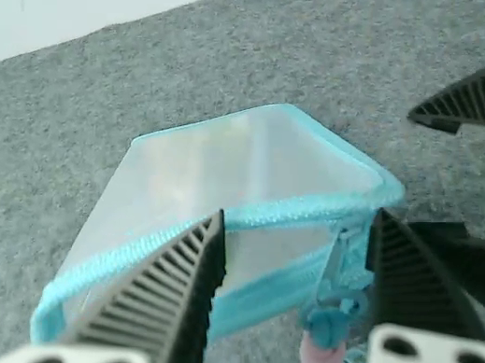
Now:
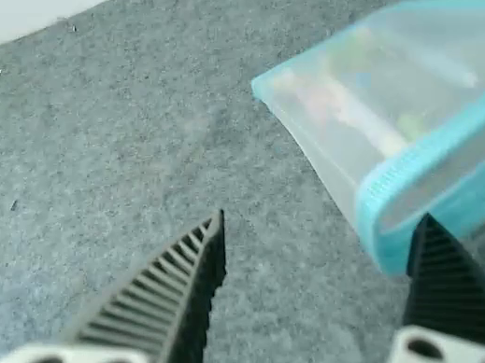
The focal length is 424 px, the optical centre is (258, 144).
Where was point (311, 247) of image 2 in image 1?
hidden
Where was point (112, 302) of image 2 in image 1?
on the gripper
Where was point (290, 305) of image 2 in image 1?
hidden
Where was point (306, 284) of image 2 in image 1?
hidden
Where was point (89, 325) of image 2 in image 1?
on the gripper
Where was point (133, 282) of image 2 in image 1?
on the gripper
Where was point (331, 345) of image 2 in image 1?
out of view
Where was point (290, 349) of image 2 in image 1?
out of view
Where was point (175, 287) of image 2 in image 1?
on the gripper
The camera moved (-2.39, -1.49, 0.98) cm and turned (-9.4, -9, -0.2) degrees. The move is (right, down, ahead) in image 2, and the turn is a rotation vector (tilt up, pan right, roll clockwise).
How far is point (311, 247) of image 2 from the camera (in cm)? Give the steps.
Match in image 1: hidden, so can't triangulate
Depth by eye ≈ 23.3 cm
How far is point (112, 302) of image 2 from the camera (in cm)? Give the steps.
Match in image 1: it moves with the camera, so can't triangulate
Depth by eye ≈ 8.7 cm
